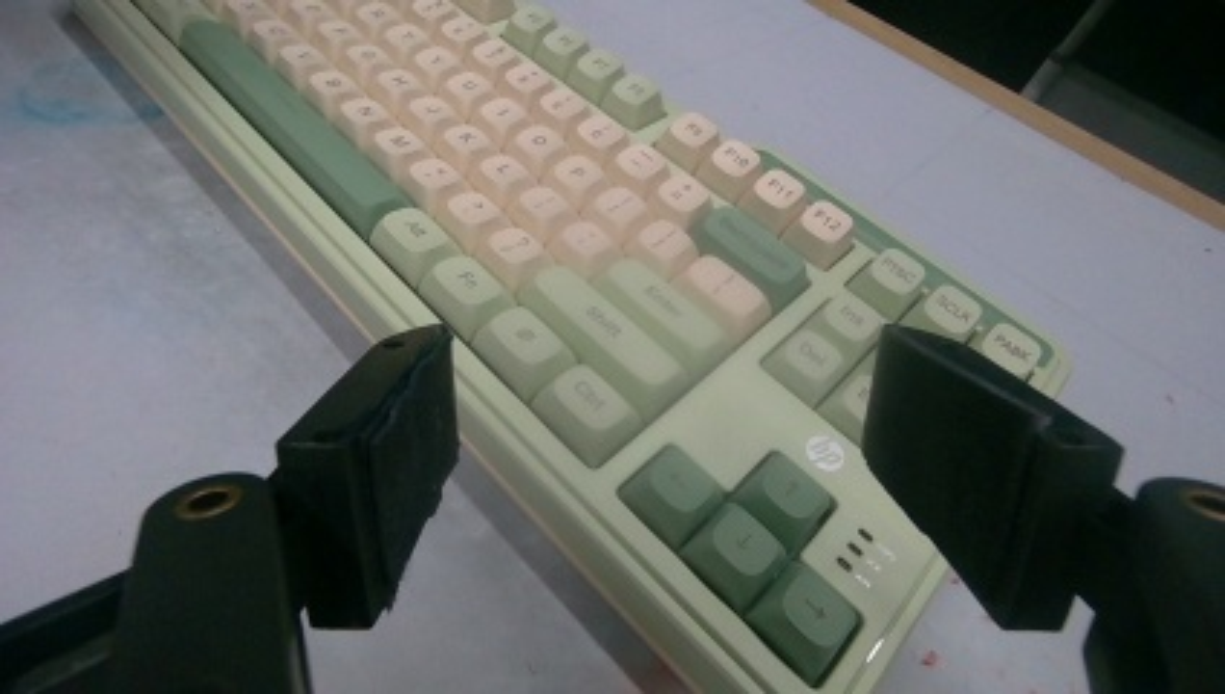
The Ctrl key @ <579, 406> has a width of 2 cm.
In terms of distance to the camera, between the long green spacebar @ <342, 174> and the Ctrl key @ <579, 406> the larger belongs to the long green spacebar.
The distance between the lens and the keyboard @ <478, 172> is 20 cm.
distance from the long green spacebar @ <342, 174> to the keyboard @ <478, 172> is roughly 4 cm
